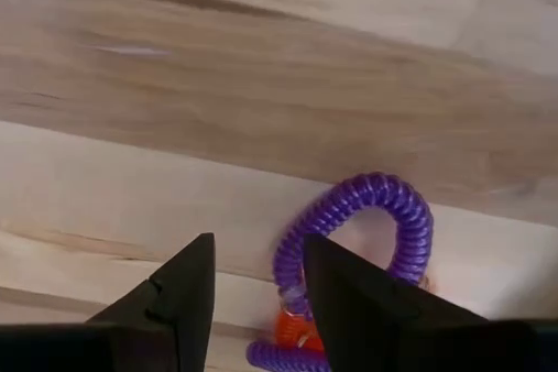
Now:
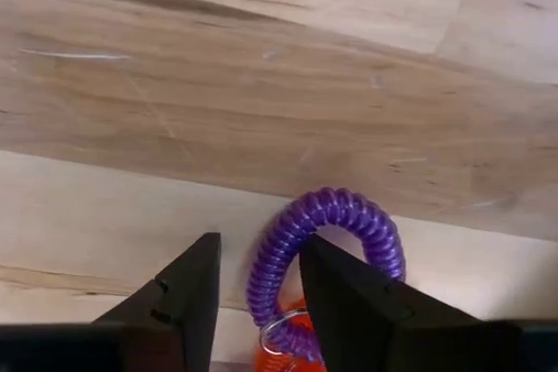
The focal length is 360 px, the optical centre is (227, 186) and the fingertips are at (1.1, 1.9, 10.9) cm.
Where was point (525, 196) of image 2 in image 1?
[541, 184]
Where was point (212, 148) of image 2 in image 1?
[244, 133]
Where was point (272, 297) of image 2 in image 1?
[296, 271]
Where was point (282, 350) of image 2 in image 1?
[300, 316]
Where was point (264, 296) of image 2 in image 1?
[288, 267]
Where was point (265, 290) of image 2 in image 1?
[290, 261]
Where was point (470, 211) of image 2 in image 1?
[485, 197]
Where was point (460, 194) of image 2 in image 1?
[475, 180]
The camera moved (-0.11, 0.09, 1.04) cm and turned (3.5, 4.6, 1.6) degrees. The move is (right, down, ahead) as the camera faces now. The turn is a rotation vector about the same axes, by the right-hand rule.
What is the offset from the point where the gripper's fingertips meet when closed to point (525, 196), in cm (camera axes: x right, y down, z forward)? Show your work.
Match in image 1: (541, 184)
Lens distortion: small
Corrected for the turn = (541, 184) rotated by (-3.5, -4.6, -1.6) degrees = (494, 198)
Disparity in x = 494 − 525 = -31 px
Pixels from centre = 494 − 227 = 267 px
Depth = (focal length × move right − pixels from centre × move ahead) ÷ disparity = (360 × (-0.11) − 267 × 1.04) ÷ (-31) = (-39.6 − 277.68) ÷ (-31) = -317.28 ÷ (-31) = 10.2 cm
Right of the camera ≈ 8.6 cm
Down from the camera ≈ 0.3 cm
Offset = (right, down, depth) − fingertips = (8.6, 0.3, 10.2) − (1.1, 1.9, 10.9) = (7.5, -1.6, -0.7) cm
Would closing now pinch that exact spot? no
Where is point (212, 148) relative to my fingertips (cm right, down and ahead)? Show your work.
Match in image 1: (244, 133)
Lens distortion: small
Corrected for the turn = (244, 133) rotated by (-3.5, -4.6, -1.6) degrees = (214, 155)
Disparity in y = 155 − 148 = 7 px, too small to triangulate
Estimated depth ≈ 9.1 cm
Right of the camera = (x − centre x) × depth ÷ focal length = (212 − 227) × 9.1 ÷ 360 = -0.4 cm
Down from the camera = (y − centre y) × depth ÷ focal length = (148 − 186) × 9.1 ÷ 360 = -1.0 cm
Offset = (right, down, depth) − fingertips = (-0.4, -1.0, 9.1) − (1.1, 1.9, 10.9) = (-1.5, -2.9, -1.8) cm
Would closing now pinch that exact spot? no
